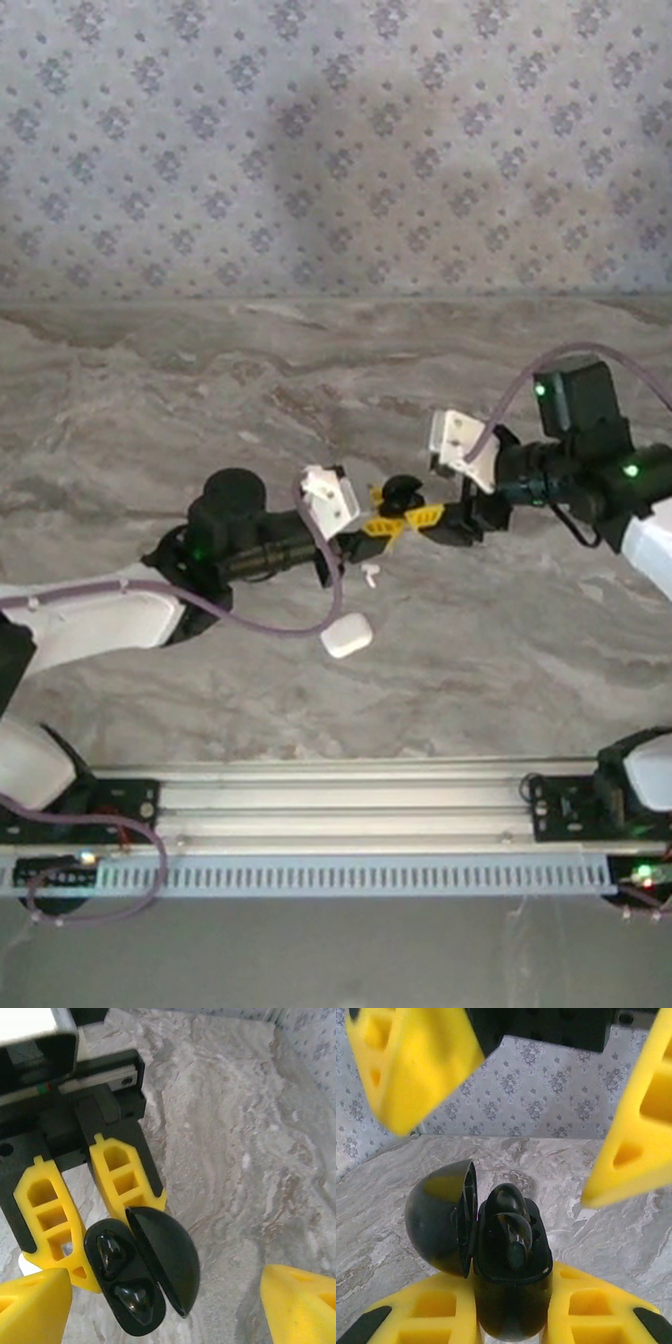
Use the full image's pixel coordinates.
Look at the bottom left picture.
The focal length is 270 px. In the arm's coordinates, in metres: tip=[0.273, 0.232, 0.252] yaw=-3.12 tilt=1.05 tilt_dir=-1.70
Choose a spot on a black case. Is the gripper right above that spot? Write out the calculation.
Black case: at (122, 1291)
Where the gripper would land: (166, 1279)
Offset right in the picture: about -0.014 m
Offset up in the picture: about -0.002 m
Picture right, in the arm's axes = (cos(yaw), sin(yaw)) = (cos(-3.12), sin(-3.12)) = (-1.000, -0.022)
Picture up, in the arm's axes = (-sin(yaw), cos(yaw)) = (0.022, -1.000)
Move = offset right * picture right + offset up * picture up = -0.014 * (-1.000, -0.022) + (-0.002) * (0.022, -1.000) = (0.014, 0.002) m
Target = tip + move = (0.273, 0.232) + (0.014, 0.002) = (0.287, 0.234) m
Length of the move = sqrt(0.014^2 + 0.002^2) = 0.014 m
Lined up (within 0.02 m)? 0.014 < 0.02, so yes
